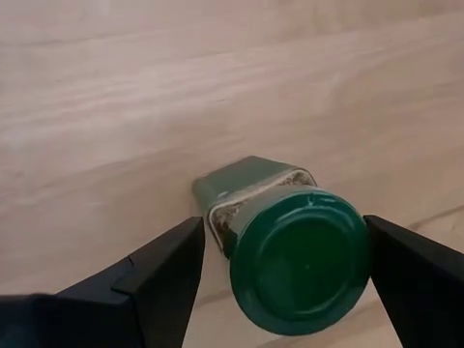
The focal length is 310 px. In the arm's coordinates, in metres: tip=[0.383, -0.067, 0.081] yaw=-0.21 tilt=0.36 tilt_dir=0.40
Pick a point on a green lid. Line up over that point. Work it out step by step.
Green lid: pixel (298, 261)
Spot straight below the gripper: (278, 231)
Gap right in the image ~ -0.003 m
Gap up in the image ~ -0.002 m
Image right, in the arm's axes = (cos(yaw), sin(yaw)) = (cos(-0.21), sin(-0.21)) = (0.978, -0.208)
Image up, in the arm's axes = (-sin(yaw), cos(yaw)) = (0.208, 0.978)
Move = gap right * image right + gap up * image up = -0.003 * (0.978, -0.208) + (-0.002) * (0.208, 0.978) = (-0.003, -0.001) m
Target = tip + move = (0.383, -0.067) + (-0.003, -0.001) = (0.380, -0.068) m
Length of the move = sqrt((-0.003)**2 + (-0.001)**2) = 0.003 m
Lined up before the move (within 0.02 m)? 0.003 < 0.02, so yes
